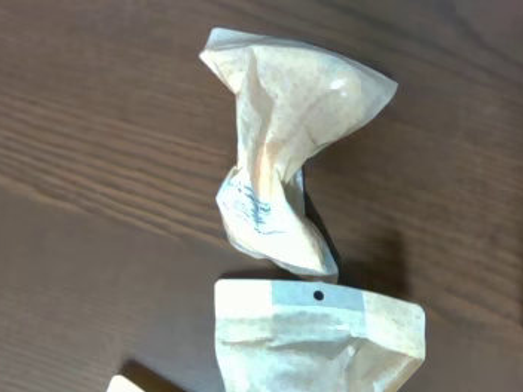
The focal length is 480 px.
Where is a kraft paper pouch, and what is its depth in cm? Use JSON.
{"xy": [311, 95], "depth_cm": 34.5}
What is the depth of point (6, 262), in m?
0.38
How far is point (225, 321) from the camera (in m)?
0.37
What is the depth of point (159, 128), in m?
0.39
